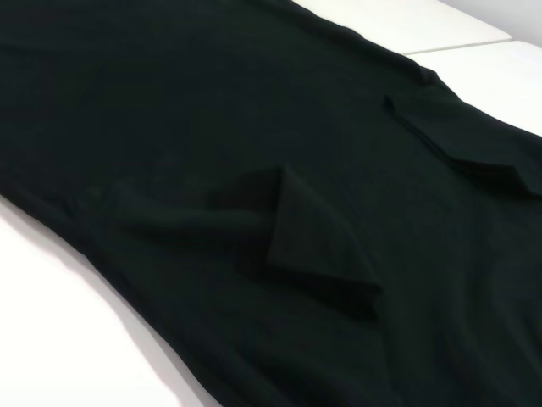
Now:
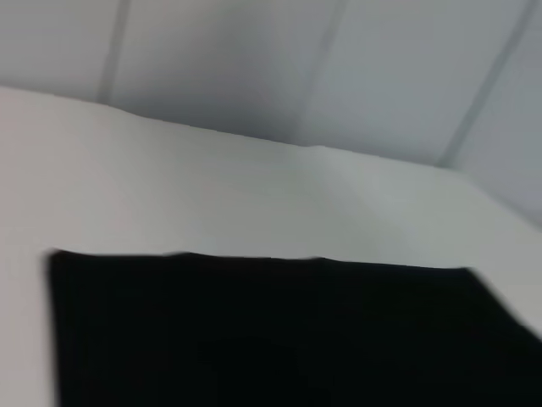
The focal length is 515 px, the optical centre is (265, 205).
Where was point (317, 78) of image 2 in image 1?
out of view
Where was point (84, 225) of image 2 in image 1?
out of view
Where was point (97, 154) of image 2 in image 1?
out of view
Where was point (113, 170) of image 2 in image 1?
out of view
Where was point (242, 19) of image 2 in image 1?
out of view
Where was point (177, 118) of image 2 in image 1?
out of view
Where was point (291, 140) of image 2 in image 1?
out of view
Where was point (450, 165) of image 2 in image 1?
out of view
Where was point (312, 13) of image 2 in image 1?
out of view
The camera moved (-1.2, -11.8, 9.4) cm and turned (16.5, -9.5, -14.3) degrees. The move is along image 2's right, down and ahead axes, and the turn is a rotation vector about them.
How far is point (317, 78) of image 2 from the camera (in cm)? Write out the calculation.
In image 1: out of view, so can't triangulate
Estimated depth ≈ 87.4 cm
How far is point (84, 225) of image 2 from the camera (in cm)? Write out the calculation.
In image 1: out of view, so can't triangulate
Estimated depth ≈ 46.5 cm
